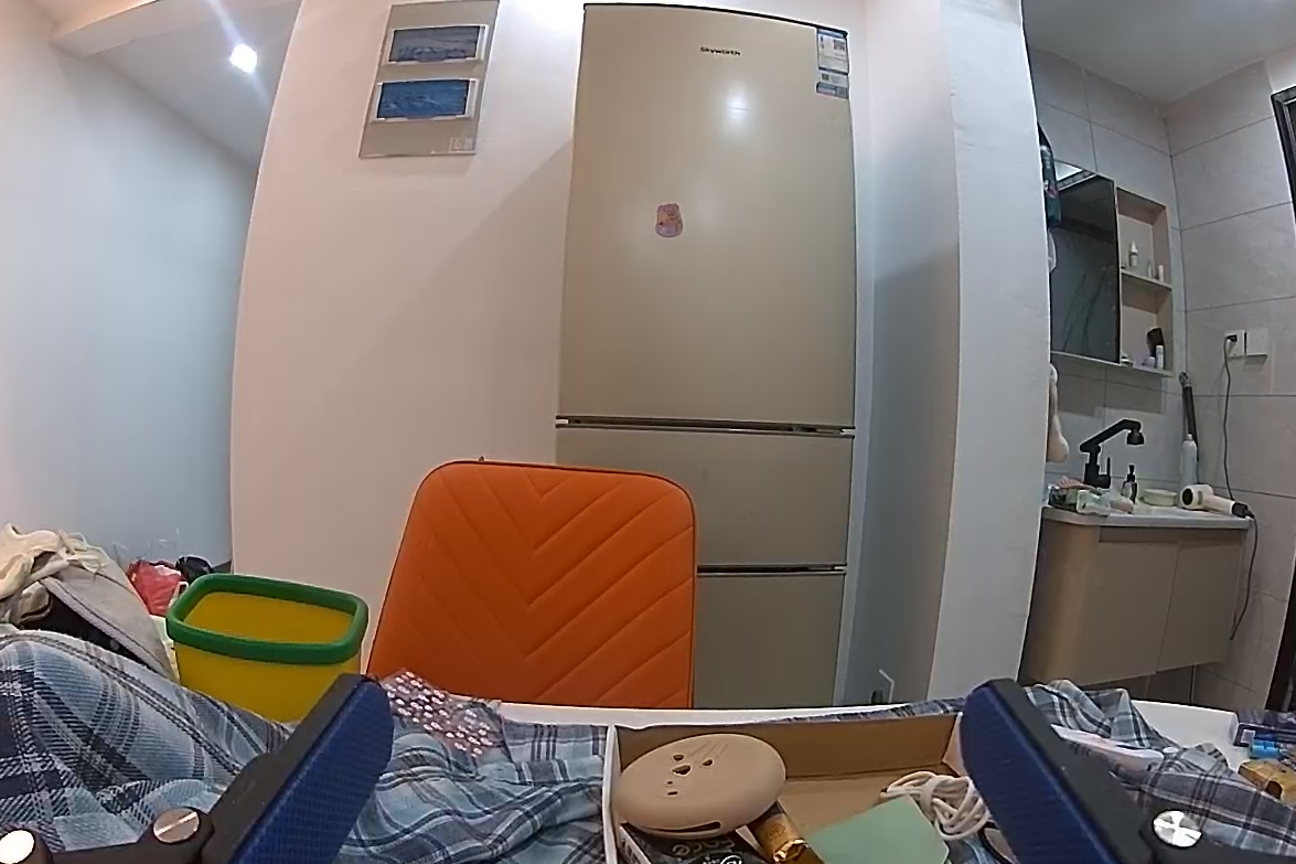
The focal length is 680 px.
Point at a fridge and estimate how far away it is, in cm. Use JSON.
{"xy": [707, 366], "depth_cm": 112.5}
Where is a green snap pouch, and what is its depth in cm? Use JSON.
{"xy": [885, 855], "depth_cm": 28.8}
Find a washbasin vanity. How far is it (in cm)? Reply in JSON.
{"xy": [1136, 596], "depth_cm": 132.7}
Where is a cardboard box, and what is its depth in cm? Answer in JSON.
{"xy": [842, 766], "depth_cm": 40.9}
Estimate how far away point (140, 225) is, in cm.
220.7
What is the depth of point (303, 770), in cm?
7.9
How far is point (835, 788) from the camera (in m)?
0.392
